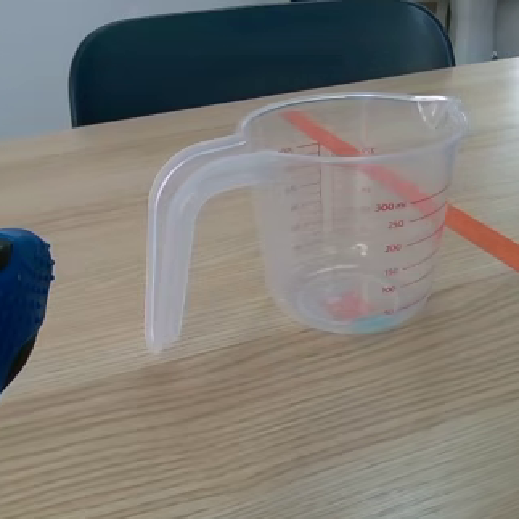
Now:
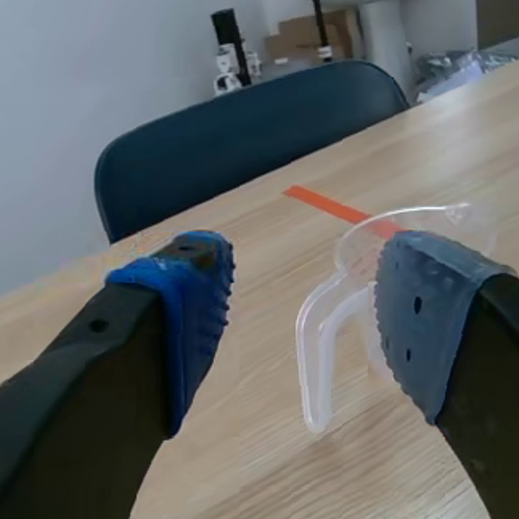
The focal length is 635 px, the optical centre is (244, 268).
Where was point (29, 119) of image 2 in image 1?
[78, 34]
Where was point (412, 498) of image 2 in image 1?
[235, 467]
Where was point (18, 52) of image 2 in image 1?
out of view
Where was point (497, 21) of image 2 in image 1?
out of view
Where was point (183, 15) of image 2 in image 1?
out of view
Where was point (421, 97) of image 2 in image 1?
hidden
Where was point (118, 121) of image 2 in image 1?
hidden
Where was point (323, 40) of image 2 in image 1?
hidden
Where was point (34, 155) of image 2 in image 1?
hidden
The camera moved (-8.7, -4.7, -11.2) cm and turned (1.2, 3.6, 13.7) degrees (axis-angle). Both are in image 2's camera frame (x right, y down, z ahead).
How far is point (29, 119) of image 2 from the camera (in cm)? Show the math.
Same point in image 1: (78, 34)
Lens distortion: small
Without the rotation = (78, 34) rotated by (-1.2, -3.6, -13.7) degrees = (-14, 95)
Disparity in x = -14 − 29 = -43 px
Pixels from centre = -14 − 244 = -258 px
Depth = (focal length × move right − pixels from centre × move ahead) ÷ disparity = (635 × (-8.7) − (-258) × (-11.2)) ÷ (-43) = (-5524.5 − 2889.6) ÷ (-43) = -8414.1 ÷ (-43) = 195.7 cm
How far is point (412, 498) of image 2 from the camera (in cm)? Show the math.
Same point in image 1: (235, 467)
Lens distortion: small
Without the rotation = (235, 467) rotated by (-1.2, -3.6, -13.7) degrees = (245, 483)
Disparity in x = 245 − 412 = -167 px
Pixels from centre = 245 − 244 = 1 px
Depth = (focal length × move right − pixels from centre × move ahead) ÷ disparity = (635 × (-8.7) − 1 × (-11.2)) ÷ (-167) = (-5524.5 − (-11.2)) ÷ (-167) = -5513.3 ÷ (-167) = 33.0 cm
